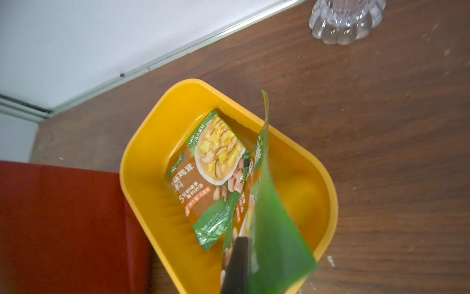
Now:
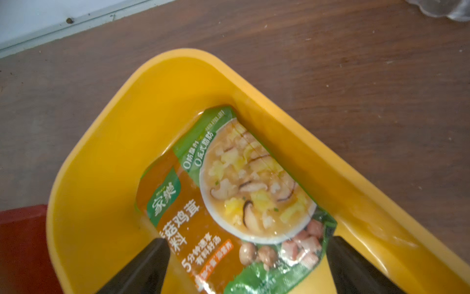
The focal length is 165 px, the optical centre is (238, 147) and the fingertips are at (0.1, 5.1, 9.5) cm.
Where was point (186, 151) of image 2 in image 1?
[189, 137]
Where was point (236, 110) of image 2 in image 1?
[220, 110]
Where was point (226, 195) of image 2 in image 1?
[209, 160]
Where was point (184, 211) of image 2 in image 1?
[184, 169]
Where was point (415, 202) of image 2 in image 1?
[325, 149]
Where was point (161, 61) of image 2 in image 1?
[176, 87]
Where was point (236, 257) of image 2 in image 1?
[211, 196]
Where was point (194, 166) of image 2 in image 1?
[193, 144]
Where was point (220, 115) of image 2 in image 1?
[209, 114]
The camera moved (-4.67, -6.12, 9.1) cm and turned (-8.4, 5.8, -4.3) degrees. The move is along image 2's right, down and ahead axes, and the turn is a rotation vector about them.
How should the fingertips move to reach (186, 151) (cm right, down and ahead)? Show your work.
Same point in image 1: (189, 137)
Lens distortion: small
With the camera's turn undone = (189, 137) rotated by (8.4, -5.8, 4.3) degrees = (171, 107)
Shift in y = 107 - 151 = -44 px
Pixels from centre = 107 - 147 = -40 px
Depth = (focal length * move down - pixels from centre * move ahead) / shift = (165 * (-6.12) - (-40) * 9.1) / (-44) = (-1009.8 - (-364)) / (-44) = -645.8 / (-44) = 14.7 cm
Right of the camera = (x - centre x) * depth / focal length = (186 - 238) * 14.7 / 165 = -4.6 cm
Down from the camera = (y - centre y) * depth / focal length = (151 - 147) * 14.7 / 165 = 0.4 cm
From the fingertips = (right, down, depth) - fingertips = (-4.6, 0.4, 14.7) - (0.1, 5.1, 9.5) = (-4.7, -4.7, 5.2) cm
Is that point where the fingertips would close? no
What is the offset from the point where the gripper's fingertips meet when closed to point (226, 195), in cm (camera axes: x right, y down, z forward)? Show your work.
Same point in image 1: (209, 160)
Lens distortion: small
With the camera's turn undone = (209, 160) rotated by (8.4, -5.8, 4.3) degrees = (191, 133)
Shift in y = 133 - 195 = -62 px
Pixels from centre = 133 - 147 = -14 px
Depth = (focal length * move down - pixels from centre * move ahead) / shift = (165 * (-6.12) - (-14) * 9.1) / (-62) = (-1009.8 - (-127.4)) / (-62) = -882.4 / (-62) = 14.2 cm
Right of the camera ≈ -1.1 cm
Down from the camera ≈ 3.9 cm
From the fingertips = (right, down, depth) - fingertips = (-1.1, 3.9, 14.2) - (0.1, 5.1, 9.5) = (-1.2, -1.2, 4.7) cm
Is that point where the fingertips would close? no
